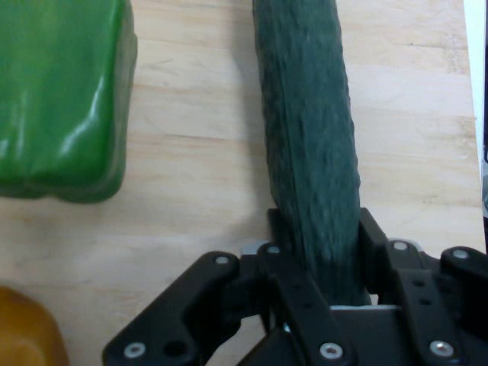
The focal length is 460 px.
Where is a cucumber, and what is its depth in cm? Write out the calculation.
Pixel: (308, 136)
Edges: (267, 157), (355, 147)
Apparent size = sqrt((355 - 267)^2 + (157 - 147)^2) = 89 px
Actual size ≈ 3.5 cm
Distance from the camera = focal length * actual size / apparent size = 460 * 3.5 / 89 = 18.1 cm
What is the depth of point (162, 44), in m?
0.23
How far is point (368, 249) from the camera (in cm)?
16.2
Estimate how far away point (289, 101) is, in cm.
17.7
